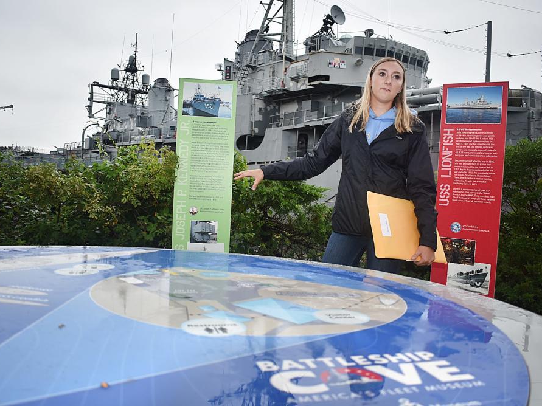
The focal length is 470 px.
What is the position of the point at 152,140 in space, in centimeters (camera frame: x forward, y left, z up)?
(474, 120, 64)

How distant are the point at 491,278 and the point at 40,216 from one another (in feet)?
13.7

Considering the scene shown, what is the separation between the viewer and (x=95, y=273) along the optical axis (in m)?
1.62

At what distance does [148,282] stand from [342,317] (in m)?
0.66

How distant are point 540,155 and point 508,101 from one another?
9.67 metres

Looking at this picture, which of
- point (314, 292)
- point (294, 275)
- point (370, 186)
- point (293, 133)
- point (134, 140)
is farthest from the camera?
point (134, 140)

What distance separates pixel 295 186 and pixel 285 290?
12.4 feet

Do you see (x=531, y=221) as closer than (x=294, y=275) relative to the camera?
No

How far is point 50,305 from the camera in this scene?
1125 millimetres

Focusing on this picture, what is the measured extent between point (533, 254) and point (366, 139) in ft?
9.86

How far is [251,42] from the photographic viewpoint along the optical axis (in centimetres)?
2224

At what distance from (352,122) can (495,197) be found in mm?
2313

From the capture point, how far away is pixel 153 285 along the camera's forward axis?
4.75 ft

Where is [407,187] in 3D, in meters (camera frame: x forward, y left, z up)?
(2.33, -0.68, 0.08)

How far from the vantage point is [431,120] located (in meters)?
14.3

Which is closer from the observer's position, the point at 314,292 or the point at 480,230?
the point at 314,292

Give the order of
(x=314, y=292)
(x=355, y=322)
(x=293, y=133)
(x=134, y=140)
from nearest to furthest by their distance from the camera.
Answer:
1. (x=355, y=322)
2. (x=314, y=292)
3. (x=293, y=133)
4. (x=134, y=140)

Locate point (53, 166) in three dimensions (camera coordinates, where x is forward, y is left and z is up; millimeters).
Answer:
(4151, 1938, 323)

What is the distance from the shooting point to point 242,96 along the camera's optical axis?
65.7 feet

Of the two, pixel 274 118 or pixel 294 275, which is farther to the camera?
pixel 274 118

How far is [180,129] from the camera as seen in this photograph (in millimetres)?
4030

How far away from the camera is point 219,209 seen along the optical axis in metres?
4.05

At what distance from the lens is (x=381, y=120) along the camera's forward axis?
2.42 metres
